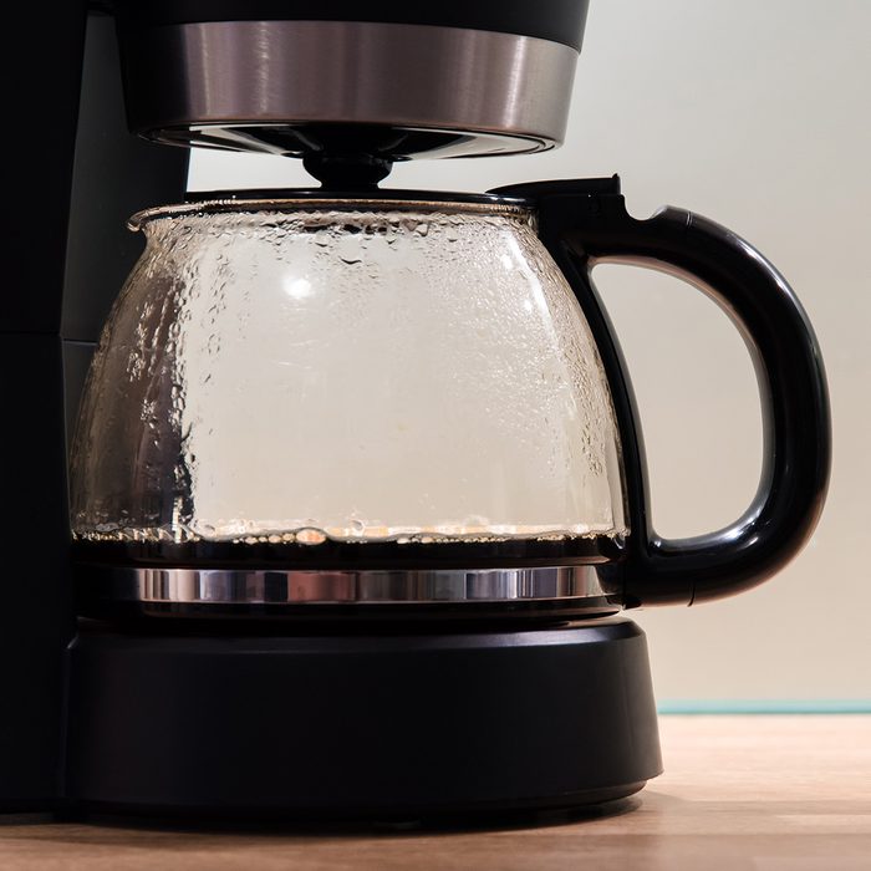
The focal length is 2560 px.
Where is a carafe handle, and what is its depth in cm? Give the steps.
Location: (775, 363)
Endpoints: (615, 177), (768, 576)
Size in the image = sqrt((768 - 615)^2 + (576 - 177)^2) = 427 px
True size ≈ 11.7 cm
Distance from the camera = focal length * true size / size in the image = 2560 * 11.7 / 427 = 70.1 cm
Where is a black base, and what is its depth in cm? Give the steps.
Location: (360, 723)
Endpoints: (71, 728), (653, 718)
Size in the image = sqrt((653 - 71)^2 + (728 - 718)^2) = 582 px
True size ≈ 14.9 cm
Distance from the camera = focal length * true size / size in the image = 2560 * 14.9 / 582 = 65.5 cm
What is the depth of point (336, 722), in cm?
65.0
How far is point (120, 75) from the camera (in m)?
0.71
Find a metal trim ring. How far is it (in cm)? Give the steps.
Location: (341, 584)
Endpoints: (83, 584), (599, 584)
Size in the image = 599 - 83 = 516 px
True size ≈ 13.3 cm
Distance from the camera = focal length * true size / size in the image = 2560 * 13.3 / 516 = 66.0 cm
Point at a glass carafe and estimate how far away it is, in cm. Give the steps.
Location: (413, 409)
Endpoints: (83, 416), (824, 397)
Size in the image = sqrt((824 - 83)^2 + (416 - 397)^2) = 741 px
True size ≈ 19.8 cm
Distance from the camera = focal length * true size / size in the image = 2560 * 19.8 / 741 = 68.4 cm
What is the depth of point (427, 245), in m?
0.69
